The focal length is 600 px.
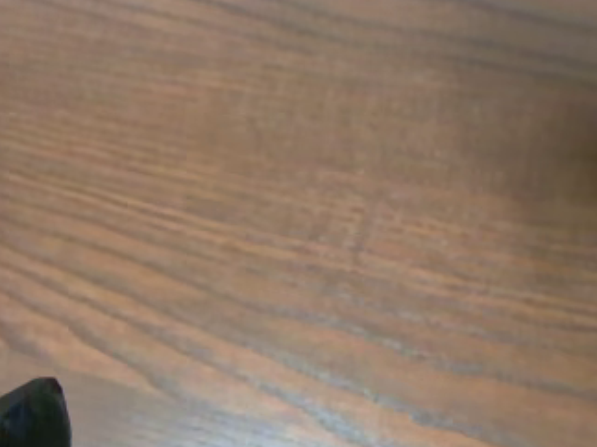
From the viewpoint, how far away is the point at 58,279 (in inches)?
13.07

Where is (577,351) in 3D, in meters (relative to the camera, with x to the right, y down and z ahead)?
(0.124, 0.057, 0.255)

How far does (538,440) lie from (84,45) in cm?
32.4

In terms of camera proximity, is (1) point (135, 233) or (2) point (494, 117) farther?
(1) point (135, 233)

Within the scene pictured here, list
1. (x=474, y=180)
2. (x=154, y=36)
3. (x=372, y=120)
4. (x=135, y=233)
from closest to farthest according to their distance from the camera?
(x=474, y=180) < (x=372, y=120) < (x=135, y=233) < (x=154, y=36)

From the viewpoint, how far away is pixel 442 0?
31.0cm

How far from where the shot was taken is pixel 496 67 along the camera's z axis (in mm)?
294

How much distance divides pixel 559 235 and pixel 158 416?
0.210m

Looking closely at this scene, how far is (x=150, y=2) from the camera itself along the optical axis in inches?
14.11

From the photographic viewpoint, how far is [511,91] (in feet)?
0.949

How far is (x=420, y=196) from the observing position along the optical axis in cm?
29.0

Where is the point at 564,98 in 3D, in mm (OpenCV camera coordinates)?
(131, -61, 281)

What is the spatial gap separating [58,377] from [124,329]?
42 mm

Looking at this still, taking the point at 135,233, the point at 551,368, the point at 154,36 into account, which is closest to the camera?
the point at 551,368

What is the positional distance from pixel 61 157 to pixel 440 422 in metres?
0.247

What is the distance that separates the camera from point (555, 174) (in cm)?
27.5

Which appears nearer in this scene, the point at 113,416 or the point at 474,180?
the point at 474,180

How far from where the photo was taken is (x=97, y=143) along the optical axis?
346mm

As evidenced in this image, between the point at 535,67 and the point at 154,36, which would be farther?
the point at 154,36

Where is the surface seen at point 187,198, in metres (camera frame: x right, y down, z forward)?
(-0.057, -0.013, 0.323)

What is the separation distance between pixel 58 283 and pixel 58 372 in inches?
1.80

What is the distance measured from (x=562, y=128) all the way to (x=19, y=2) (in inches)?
13.02

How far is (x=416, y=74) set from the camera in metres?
0.304
